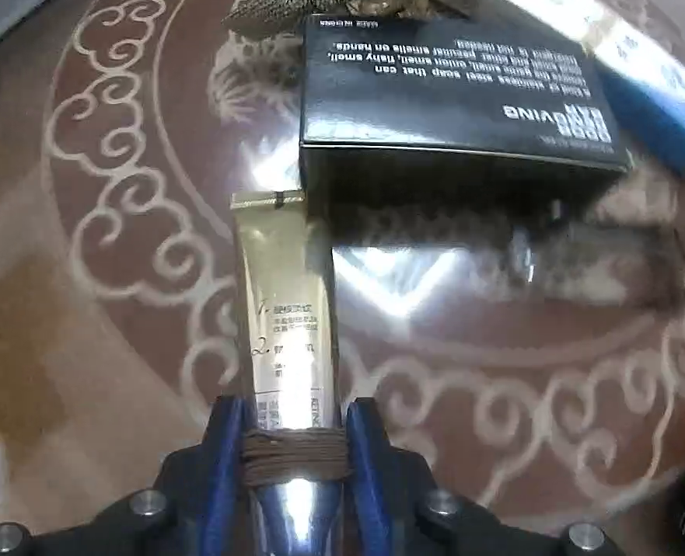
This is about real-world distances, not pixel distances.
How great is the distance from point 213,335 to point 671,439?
0.12m

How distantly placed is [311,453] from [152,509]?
0.125ft

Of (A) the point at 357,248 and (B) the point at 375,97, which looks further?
(A) the point at 357,248

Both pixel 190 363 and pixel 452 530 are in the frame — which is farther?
pixel 190 363

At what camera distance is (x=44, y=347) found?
0.11 m

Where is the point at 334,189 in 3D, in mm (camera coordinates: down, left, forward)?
(-21, 2, 112)

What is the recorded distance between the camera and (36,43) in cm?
14.8

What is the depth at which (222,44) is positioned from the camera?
0.466ft

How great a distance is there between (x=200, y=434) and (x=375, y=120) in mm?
78

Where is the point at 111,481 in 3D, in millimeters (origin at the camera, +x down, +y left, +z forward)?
(48, 54, 97)

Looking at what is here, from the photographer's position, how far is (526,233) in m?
0.12

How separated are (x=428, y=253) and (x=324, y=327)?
0.03 m

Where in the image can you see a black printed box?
[445, 105]

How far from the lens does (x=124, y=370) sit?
0.11 meters

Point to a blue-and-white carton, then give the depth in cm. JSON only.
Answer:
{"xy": [585, 43], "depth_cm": 11.6}

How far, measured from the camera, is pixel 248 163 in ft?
0.41

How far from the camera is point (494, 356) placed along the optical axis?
4.28 inches

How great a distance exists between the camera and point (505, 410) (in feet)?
0.34

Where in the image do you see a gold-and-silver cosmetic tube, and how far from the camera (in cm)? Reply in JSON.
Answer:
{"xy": [290, 370], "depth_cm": 10.4}
